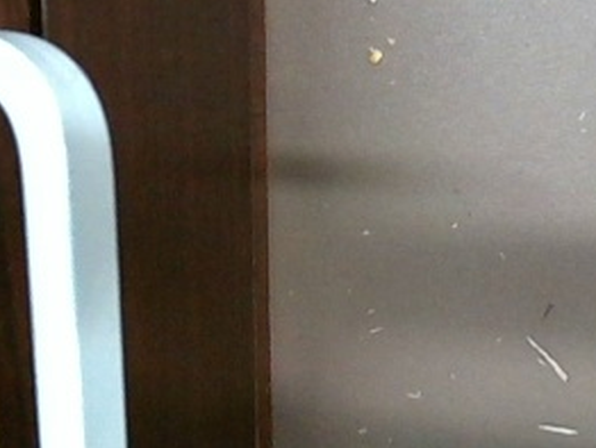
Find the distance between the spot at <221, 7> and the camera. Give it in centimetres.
That's 24.3 centimetres.
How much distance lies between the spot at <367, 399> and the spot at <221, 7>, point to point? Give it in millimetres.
Just about 130 millimetres.
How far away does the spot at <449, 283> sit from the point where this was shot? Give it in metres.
It's about 0.267 metres away.
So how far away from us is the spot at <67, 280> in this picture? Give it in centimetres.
Around 12.6 centimetres.
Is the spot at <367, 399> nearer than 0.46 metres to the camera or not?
Yes.
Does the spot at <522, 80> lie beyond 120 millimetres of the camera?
Yes.
